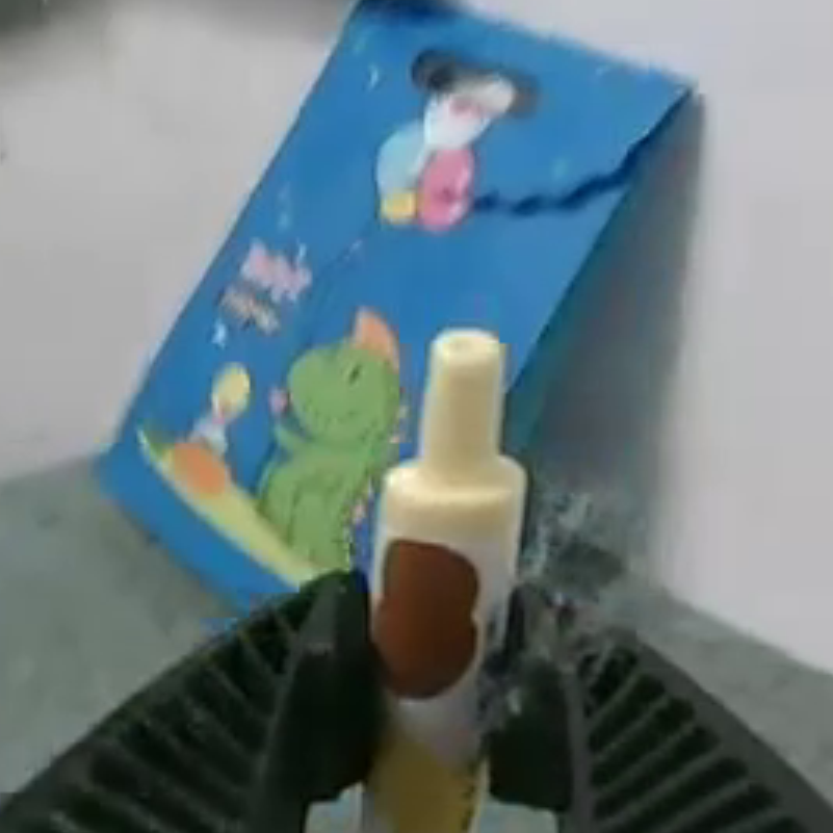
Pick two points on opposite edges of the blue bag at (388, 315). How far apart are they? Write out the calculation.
Real size: about 25.7 cm
Opposite edges: (228, 597), (546, 39)
Size in the image = sqrt((546 - 228)^2 + (597 - 39)^2) = 642 px
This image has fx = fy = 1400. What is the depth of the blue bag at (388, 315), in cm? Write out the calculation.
Depth = focal length * real size / size in the image = 1400 * 25.7 / 642 = 56.0 cm
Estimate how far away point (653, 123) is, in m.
0.526
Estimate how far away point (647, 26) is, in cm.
55.2
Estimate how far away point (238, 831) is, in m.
0.095
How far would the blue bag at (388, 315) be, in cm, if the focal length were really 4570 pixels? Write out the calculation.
Depth = focal length * real size / size in the image = 4570 * 25.7 / 642 = 182.9 cm
